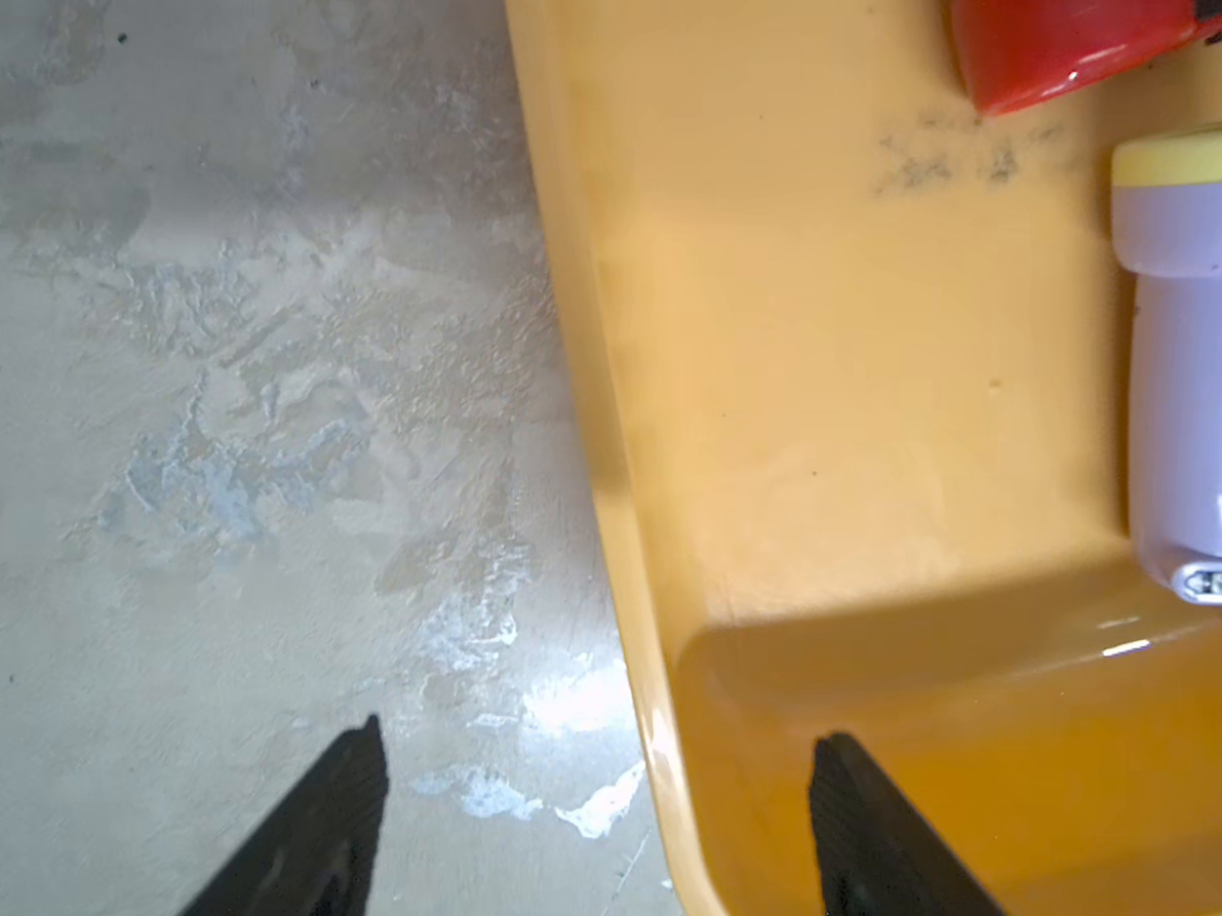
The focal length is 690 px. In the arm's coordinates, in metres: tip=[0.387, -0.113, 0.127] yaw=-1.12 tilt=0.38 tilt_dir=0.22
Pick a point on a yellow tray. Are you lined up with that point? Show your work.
Yellow tray: at (837, 283)
Spot straight below the gripper: (575, 529)
Offset right in the image ≈ 0.076 m
Offset up in the image ≈ 0.067 m
Image right, in the arm's axes = (cos(yaw), sin(yaw)) = (cos(-1.12), sin(-1.12)) = (0.436, -0.900)
Image up, in the arm's axes = (-sin(yaw), cos(yaw)) = (0.900, 0.436)
Move = offset right * image right + offset up * image up = 0.076 * (0.436, -0.900) + 0.067 * (0.900, 0.436) = (0.093, -0.039) m
Goal = tip + move = (0.387, -0.113) + (0.093, -0.039) = (0.480, -0.152) m
Distance to move = sqrt(0.093^2 + (-0.039)^2) = 0.101 m
Lined up (within 0.02 m)? 0.101 >= 0.02, so no
